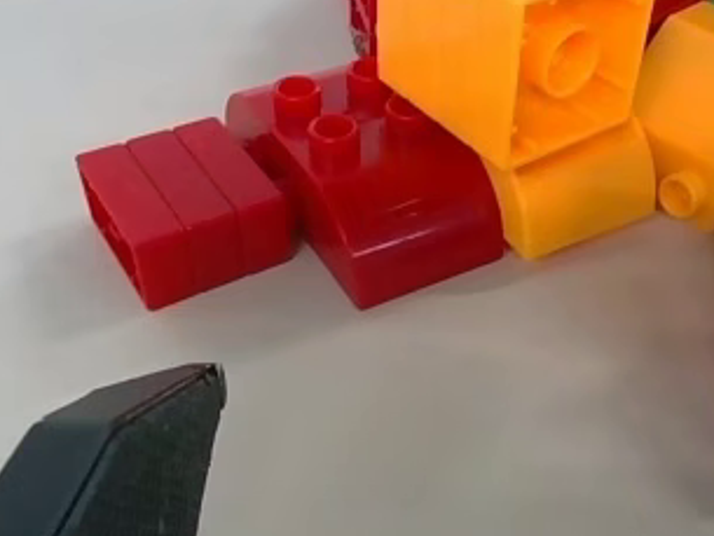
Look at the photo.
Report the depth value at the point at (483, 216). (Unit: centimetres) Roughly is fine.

17 centimeters.

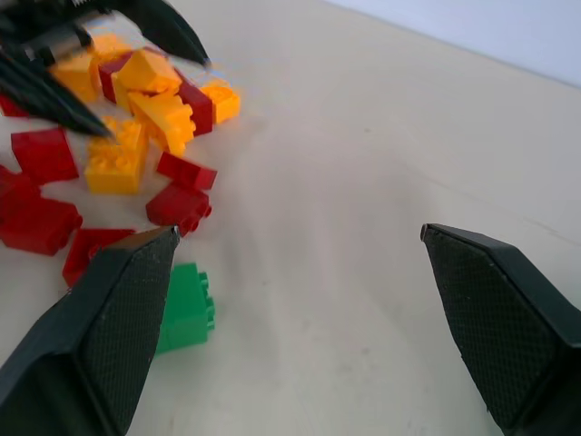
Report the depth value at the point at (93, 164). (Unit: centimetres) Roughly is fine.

23 centimeters.

